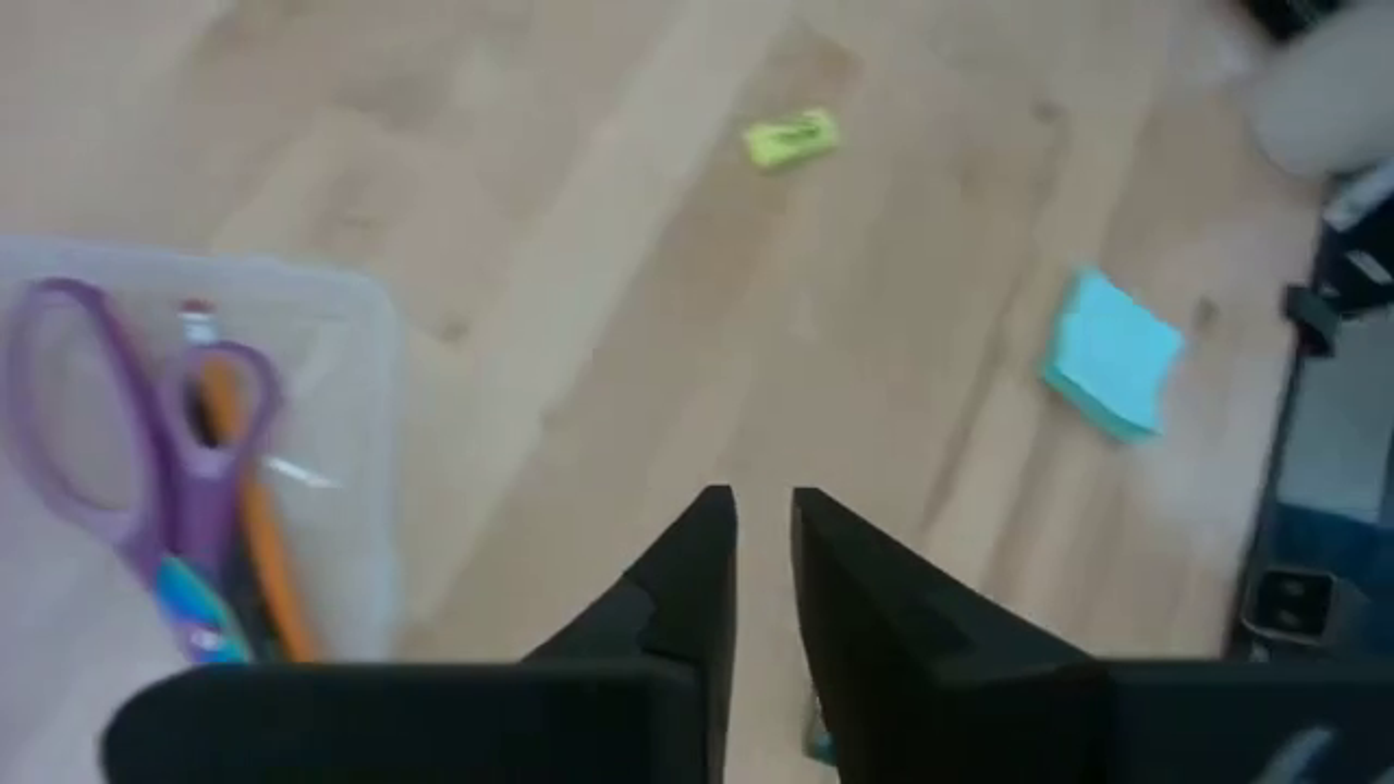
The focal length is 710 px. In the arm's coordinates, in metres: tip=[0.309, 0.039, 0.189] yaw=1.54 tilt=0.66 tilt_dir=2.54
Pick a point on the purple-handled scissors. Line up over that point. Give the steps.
Purple-handled scissors: at (166, 534)
Where the gripper would land: (543, 530)
Error right in the picture ≈ -0.123 m
Error up in the picture ≈ -0.002 m
Picture right, in the arm's axes = (cos(yaw), sin(yaw)) = (cos(1.54), sin(1.54)) = (0.031, 1.000)
Picture up, in the arm's axes = (-sin(yaw), cos(yaw)) = (-1.000, 0.031)
Move = error right · picture right + error up · picture up = -0.123 · (0.031, 1.000) + (-0.002) · (-1.000, 0.031) = (-0.002, -0.123) m
Target = tip + move = (0.309, 0.039) + (-0.002, -0.123) = (0.307, -0.084) m
Length of the move = √((-0.002)² + (-0.123)²) = 0.123 m
Lined up to begin with (within 0.02 m)? 0.123 ≥ 0.02, so no
